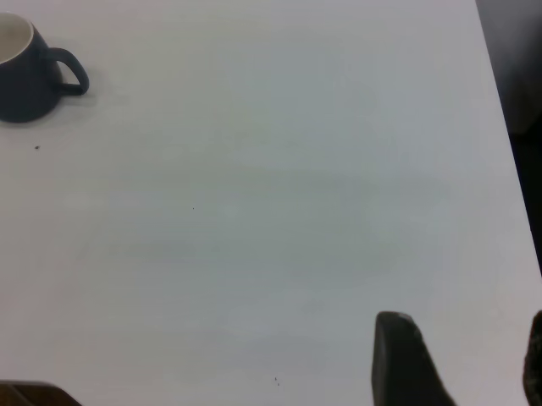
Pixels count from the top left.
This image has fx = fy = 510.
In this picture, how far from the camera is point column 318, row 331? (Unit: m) 0.477m
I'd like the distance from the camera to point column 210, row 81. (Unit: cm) 62.1cm
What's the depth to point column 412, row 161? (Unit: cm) 57.1cm
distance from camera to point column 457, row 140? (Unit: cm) 58.6cm
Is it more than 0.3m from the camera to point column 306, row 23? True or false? True
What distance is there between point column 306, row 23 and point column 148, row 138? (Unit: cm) 26.2cm
